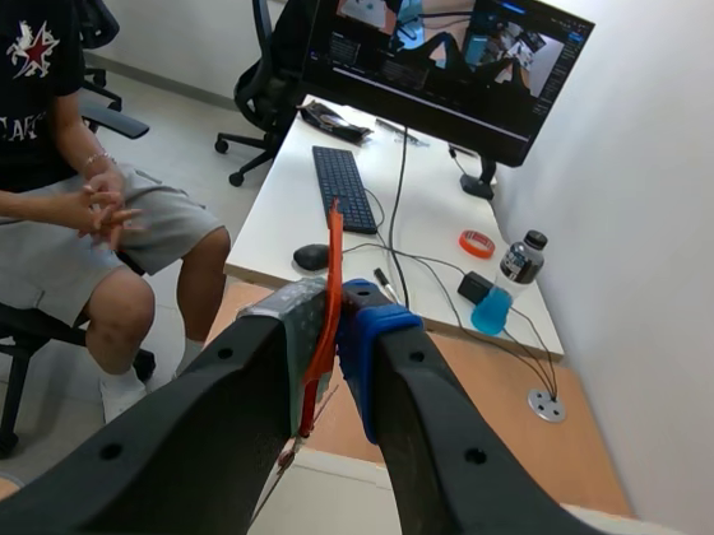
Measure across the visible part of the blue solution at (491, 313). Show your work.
Actual span: about 9.4 cm
Opposite edges: (482, 332), (503, 290)
Apparent span = sqrt((503 - 482)^2 + (332 - 290)^2) = 47 px
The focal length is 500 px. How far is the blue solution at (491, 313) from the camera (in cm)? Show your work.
Distance from the camera = focal length * actual span / apparent span = 500 * 9.4 / 47 = 100.0 cm
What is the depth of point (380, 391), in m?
0.099
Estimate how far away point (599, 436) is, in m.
0.866
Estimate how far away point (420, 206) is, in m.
1.290
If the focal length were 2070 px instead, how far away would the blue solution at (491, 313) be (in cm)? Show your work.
Distance from the camera = focal length * actual span / apparent span = 2070 * 9.4 / 47 = 414.0 cm
